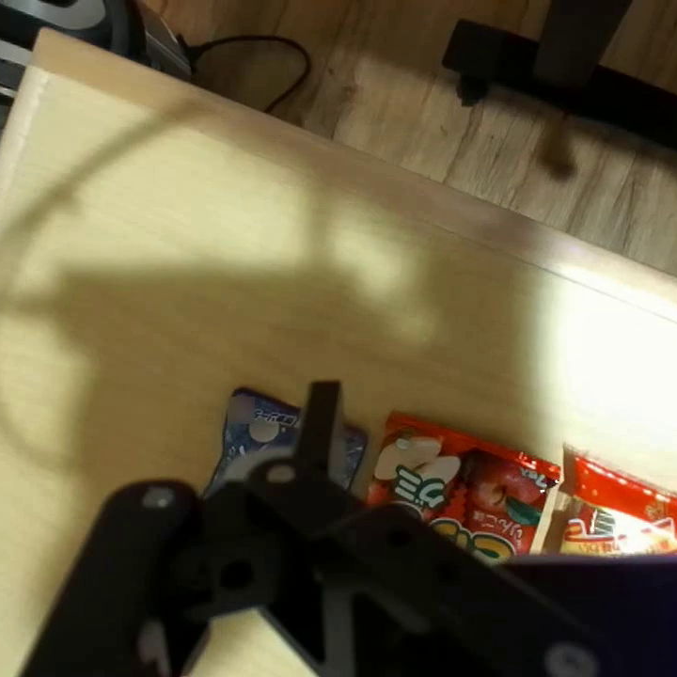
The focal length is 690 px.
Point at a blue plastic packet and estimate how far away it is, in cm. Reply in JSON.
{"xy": [261, 429], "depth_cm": 39.4}
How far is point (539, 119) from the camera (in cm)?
113.9
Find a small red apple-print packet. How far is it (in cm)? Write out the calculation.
Pixel: (474, 485)
Opposite edges: (377, 460), (540, 519)
Size in the image = √((540 − 377)² + (519 − 460)²) = 173 px
Physical size ≈ 9.5 cm
Distance from the camera = focal length × physical size ÷ size in the image = 690 × 9.5 ÷ 173 = 37.9 cm
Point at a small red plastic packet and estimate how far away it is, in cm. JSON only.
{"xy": [633, 518], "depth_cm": 36.2}
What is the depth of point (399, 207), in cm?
39.2
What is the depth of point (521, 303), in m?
0.389
